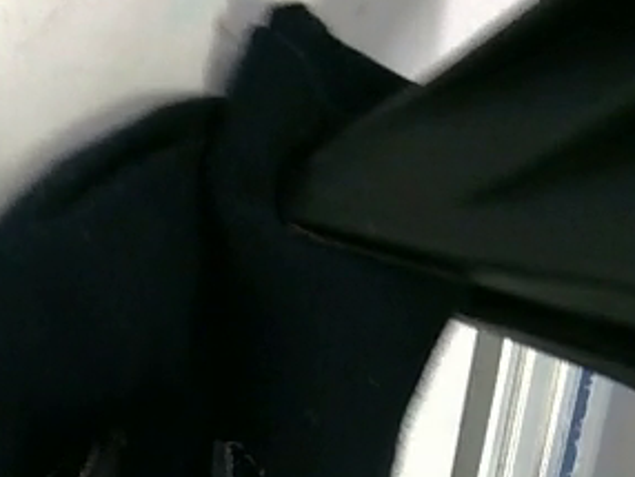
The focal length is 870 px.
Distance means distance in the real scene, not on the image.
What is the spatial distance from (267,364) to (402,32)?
9.3cm

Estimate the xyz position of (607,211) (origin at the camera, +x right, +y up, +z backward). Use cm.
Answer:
(4.4, 0.4, -14.1)

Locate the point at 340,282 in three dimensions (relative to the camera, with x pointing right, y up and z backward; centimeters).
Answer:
(0.4, -0.8, -15.1)

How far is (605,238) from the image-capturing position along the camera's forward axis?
13.9 cm

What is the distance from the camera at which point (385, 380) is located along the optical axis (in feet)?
0.50

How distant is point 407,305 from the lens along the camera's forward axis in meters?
0.15

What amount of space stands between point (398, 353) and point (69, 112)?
0.225 feet

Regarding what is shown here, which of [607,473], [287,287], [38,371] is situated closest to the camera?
[38,371]

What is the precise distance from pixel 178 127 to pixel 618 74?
7.2 centimetres

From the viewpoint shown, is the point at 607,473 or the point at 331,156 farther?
the point at 607,473

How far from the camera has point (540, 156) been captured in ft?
0.48

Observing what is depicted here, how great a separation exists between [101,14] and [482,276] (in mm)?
75

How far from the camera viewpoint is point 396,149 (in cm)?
15.7

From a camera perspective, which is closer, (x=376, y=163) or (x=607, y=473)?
(x=376, y=163)

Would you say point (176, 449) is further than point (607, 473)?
No

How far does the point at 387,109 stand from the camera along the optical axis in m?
0.16

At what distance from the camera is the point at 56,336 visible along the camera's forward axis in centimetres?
13.2

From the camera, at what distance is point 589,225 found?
141 millimetres

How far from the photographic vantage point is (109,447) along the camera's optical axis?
0.13 metres

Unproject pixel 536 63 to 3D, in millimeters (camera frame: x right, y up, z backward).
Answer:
(35, 28, -154)

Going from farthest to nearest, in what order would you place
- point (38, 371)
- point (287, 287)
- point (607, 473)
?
point (607, 473) > point (287, 287) > point (38, 371)
